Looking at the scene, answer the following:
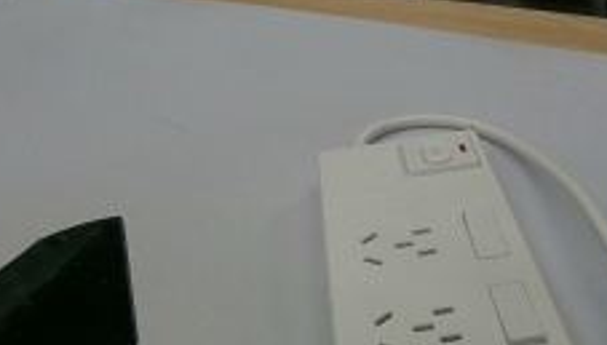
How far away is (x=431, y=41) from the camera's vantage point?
1.417ft

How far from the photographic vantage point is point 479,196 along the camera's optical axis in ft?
0.859

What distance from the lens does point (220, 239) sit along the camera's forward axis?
0.305 meters

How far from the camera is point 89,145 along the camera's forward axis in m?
0.396

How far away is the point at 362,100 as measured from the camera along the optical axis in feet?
1.263

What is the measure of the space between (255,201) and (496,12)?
306 millimetres

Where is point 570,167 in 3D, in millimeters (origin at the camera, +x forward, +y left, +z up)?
(302, -144, 3)

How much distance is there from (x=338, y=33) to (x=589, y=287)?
0.292 metres

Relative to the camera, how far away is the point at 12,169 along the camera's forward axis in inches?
15.25

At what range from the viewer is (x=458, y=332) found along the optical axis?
0.682ft

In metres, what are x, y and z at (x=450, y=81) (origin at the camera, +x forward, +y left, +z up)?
(0.385, -0.099, 0.061)

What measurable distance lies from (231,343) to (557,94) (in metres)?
0.249

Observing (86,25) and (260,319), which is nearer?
(260,319)

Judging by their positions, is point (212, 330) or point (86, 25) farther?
point (86, 25)

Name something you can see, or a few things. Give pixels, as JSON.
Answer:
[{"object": "floppy cable", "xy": [581, 199]}]

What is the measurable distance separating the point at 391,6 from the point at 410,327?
1.269 feet

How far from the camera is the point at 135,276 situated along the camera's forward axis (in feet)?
0.963

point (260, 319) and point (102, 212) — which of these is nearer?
point (260, 319)
